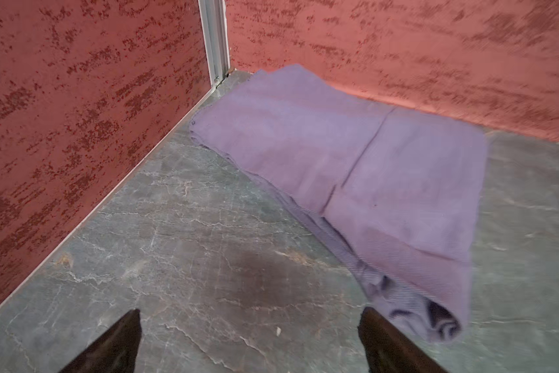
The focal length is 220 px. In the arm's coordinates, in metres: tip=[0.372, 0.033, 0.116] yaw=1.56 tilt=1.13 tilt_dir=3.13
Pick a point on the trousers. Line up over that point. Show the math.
Trousers: at (363, 163)
Spot straight below the gripper: (251, 347)
Offset right in the image: about 0.148 m
Offset up in the image: about 0.191 m
Image right, in the arm's axes = (cos(yaw), sin(yaw)) = (cos(1.56), sin(1.56)) = (0.011, 1.000)
Image up, in the arm's axes = (-sin(yaw), cos(yaw)) = (-1.000, 0.011)
Move = offset right * image right + offset up * image up = 0.148 * (0.011, 1.000) + 0.191 * (-1.000, 0.011) = (-0.189, 0.150) m
New position = tip + move = (0.372, 0.033) + (-0.189, 0.150) = (0.183, 0.183) m
Distance to move = sqrt((-0.189)^2 + 0.150^2) = 0.241 m
Already lined up (within 0.02 m)? 0.241 >= 0.02, so no
